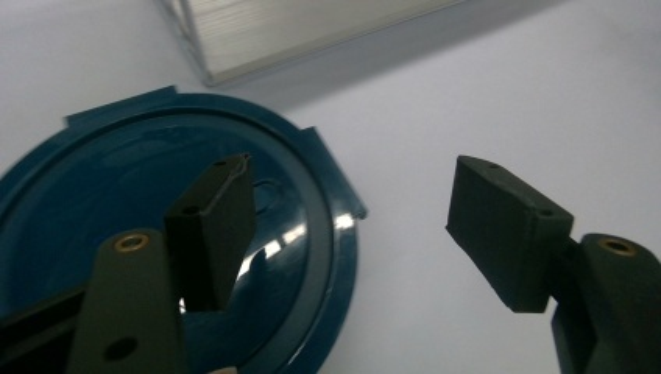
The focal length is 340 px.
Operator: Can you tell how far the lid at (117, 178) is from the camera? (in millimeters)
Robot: 151 mm.
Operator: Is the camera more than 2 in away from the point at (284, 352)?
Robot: yes
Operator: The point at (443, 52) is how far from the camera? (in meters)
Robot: I'd say 0.298 m.
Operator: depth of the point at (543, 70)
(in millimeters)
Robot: Around 303 mm.
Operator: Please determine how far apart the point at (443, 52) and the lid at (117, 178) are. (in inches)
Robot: About 10.6 in apart.
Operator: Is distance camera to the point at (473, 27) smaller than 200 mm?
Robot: no
